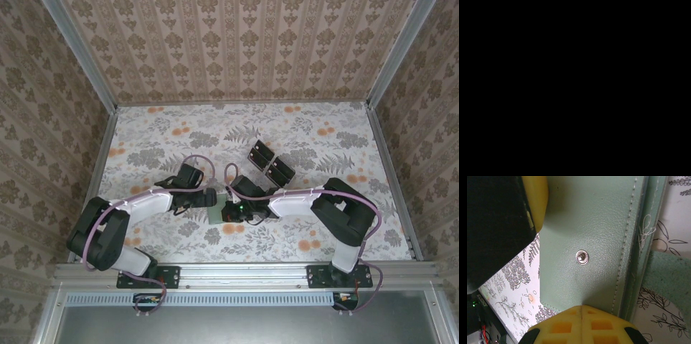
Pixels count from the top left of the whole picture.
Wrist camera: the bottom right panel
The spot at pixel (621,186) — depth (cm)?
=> 6.3 cm
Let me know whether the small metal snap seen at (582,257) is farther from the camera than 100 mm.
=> nope
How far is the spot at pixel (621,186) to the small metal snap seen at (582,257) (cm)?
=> 4.3 cm
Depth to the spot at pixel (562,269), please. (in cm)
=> 9.6 cm
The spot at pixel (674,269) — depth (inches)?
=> 2.6 in
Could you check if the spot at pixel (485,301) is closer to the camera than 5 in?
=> nope
